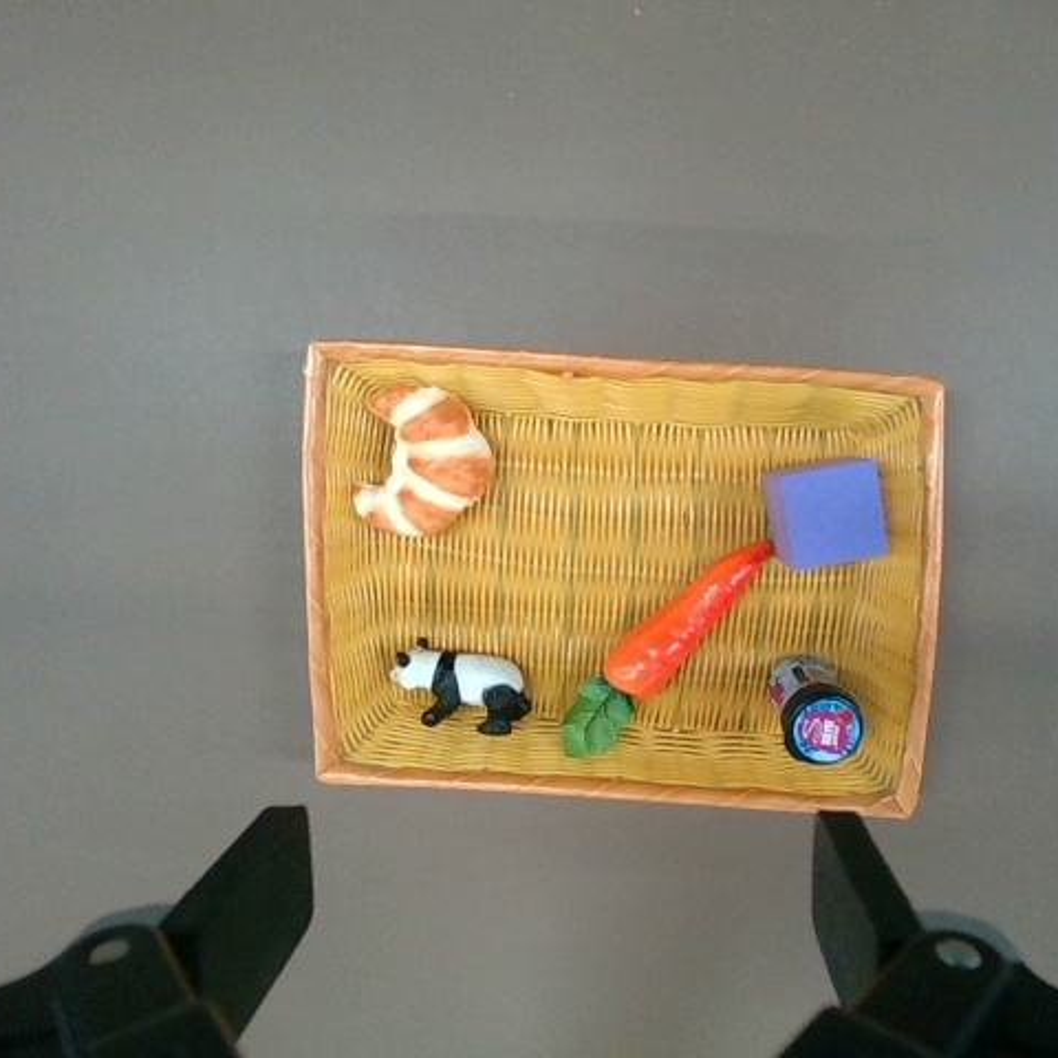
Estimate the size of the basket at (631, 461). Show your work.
Real size ≈ 39.7 cm
Edges: (307, 560), (938, 597)
Size in the image = √((938 - 307)² + (597 - 560)²) = 632 px
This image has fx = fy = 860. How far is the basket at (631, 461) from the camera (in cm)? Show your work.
Depth = focal length · real size / size in the image = 860 · 39.7 / 632 = 54.0 cm
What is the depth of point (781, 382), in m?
0.524
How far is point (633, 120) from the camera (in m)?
0.566
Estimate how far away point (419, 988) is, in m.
0.640
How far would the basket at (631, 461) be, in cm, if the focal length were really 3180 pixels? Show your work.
Depth = focal length · real size / size in the image = 3180 · 39.7 / 632 = 199.8 cm
